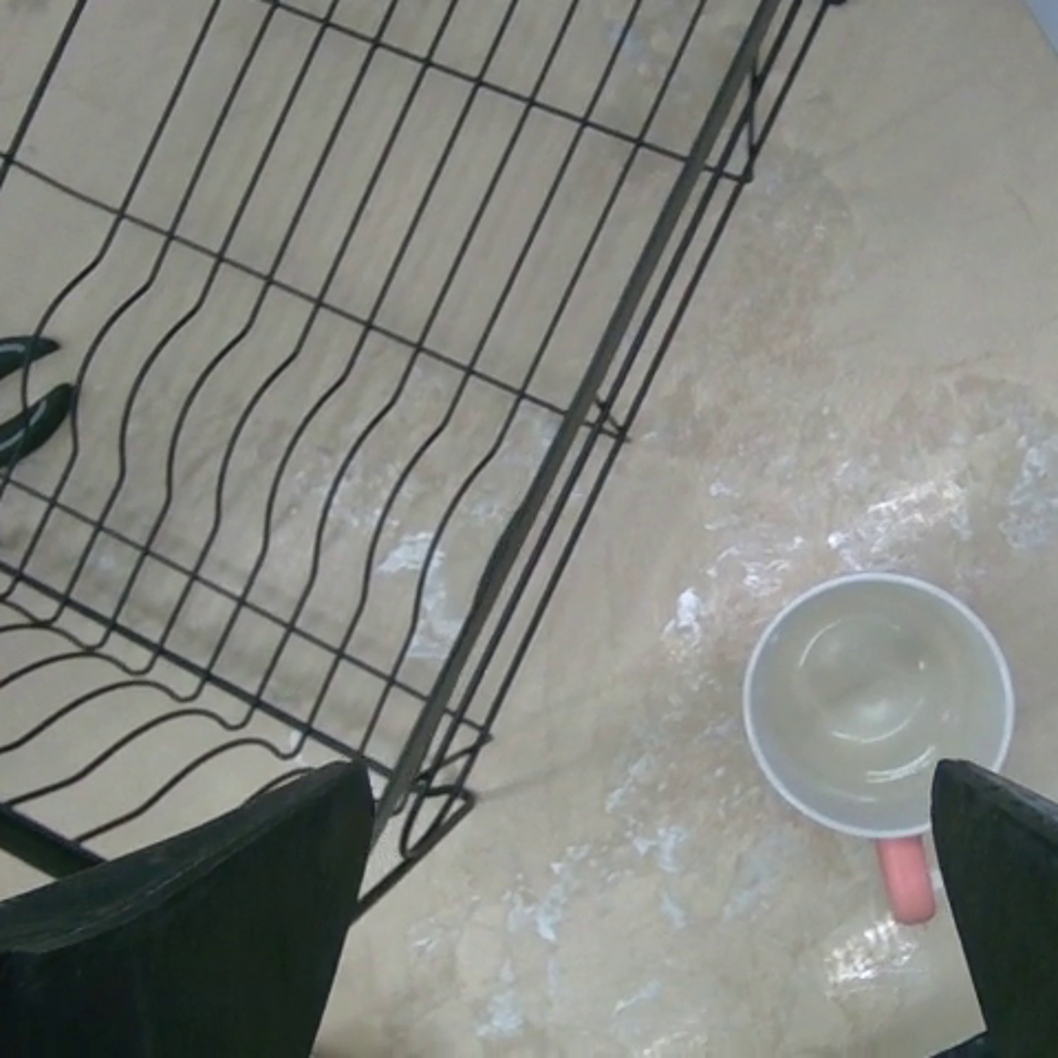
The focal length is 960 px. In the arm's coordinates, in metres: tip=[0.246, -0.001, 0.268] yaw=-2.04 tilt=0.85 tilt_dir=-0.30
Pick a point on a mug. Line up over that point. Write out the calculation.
Mug: at (880, 684)
Where the gripper would land: (742, 703)
Gap right in the image ≈ 0.048 m
Gap up in the image ≈ 0.001 m
Image right, in the arm's axes = (cos(yaw), sin(yaw)) = (cos(-2.04), sin(-2.04)) = (-0.452, -0.892)
Image up, in the arm's axes = (-sin(yaw), cos(yaw)) = (0.892, -0.452)
Move = gap right * image right + gap up * image up = 0.048 * (-0.452, -0.892) + 0.001 * (0.892, -0.452) = (-0.021, -0.043) m
Goal = tip + move = (0.246, -0.001) + (-0.021, -0.043) = (0.225, -0.044) m
Length of the move = sqrt((-0.021)^2 + (-0.043)^2) = 0.048 m
Lined up to begin with (within 0.02 m)? 0.048 >= 0.02, so no
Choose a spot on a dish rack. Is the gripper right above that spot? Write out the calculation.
Dish rack: at (349, 219)
Where the gripper would land: (742, 703)
Gap right in the image ≈ -0.182 m
Gap up in the image ≈ 0.209 m
Image right, in the arm's axes = (cos(yaw), sin(yaw)) = (cos(-2.04), sin(-2.04)) = (-0.452, -0.892)
Image up, in the arm's axes = (-sin(yaw), cos(yaw)) = (0.892, -0.452)
Move = gap right * image right + gap up * image up = -0.182 * (-0.452, -0.892) + 0.209 * (0.892, -0.452) = (0.269, 0.068) m
Goal = tip + move = (0.246, -0.001) + (0.269, 0.068) = (0.515, 0.067) m
Length of the move = sqrt(0.269^2 + 0.068^2) = 0.277 m
Lined up (within 0.02 m)? 0.277 >= 0.02, so no
